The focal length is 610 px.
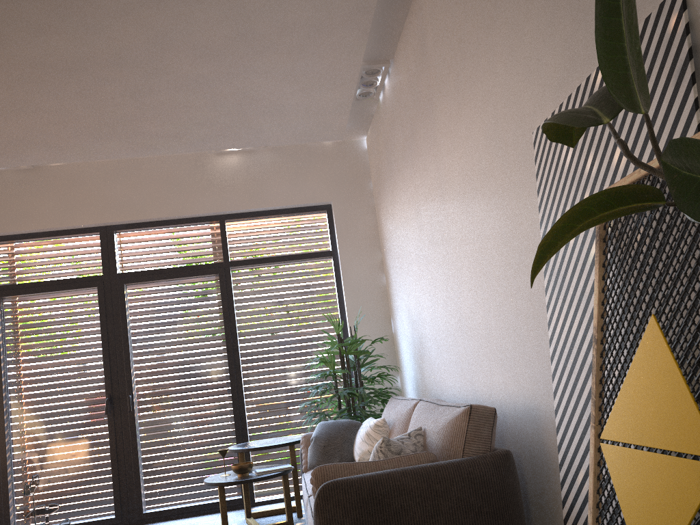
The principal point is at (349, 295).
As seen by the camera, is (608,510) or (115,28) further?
(115,28)

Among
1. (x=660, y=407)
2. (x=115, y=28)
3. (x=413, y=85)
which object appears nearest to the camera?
(x=660, y=407)

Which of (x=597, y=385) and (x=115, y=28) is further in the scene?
(x=115, y=28)

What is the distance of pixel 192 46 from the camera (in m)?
4.04

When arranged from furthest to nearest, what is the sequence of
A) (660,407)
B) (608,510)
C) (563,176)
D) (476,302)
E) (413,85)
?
(413,85) > (476,302) > (563,176) > (608,510) > (660,407)

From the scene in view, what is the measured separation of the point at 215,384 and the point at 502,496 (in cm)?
393

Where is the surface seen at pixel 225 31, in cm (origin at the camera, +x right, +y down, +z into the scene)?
(-80, -172, 393)

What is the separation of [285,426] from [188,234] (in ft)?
7.18

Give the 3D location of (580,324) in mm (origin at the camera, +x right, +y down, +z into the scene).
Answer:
(817, 101, 2149)

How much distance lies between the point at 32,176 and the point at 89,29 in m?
2.73

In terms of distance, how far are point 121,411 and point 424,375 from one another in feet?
9.73

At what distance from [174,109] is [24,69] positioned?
1.14 m

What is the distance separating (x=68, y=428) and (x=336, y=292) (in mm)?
2910

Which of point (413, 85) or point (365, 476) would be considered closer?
point (365, 476)

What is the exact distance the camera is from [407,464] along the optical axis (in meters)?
2.77

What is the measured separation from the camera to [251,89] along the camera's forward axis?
473 cm

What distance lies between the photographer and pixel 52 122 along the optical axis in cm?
484

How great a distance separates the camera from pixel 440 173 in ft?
12.8

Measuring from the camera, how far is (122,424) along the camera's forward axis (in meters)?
5.80

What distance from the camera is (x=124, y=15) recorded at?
3.63 m

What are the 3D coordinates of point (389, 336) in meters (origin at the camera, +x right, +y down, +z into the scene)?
(0.40, 0.41, 6.10)

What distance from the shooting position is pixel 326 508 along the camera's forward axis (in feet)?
8.41

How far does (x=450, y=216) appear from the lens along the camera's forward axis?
3797mm
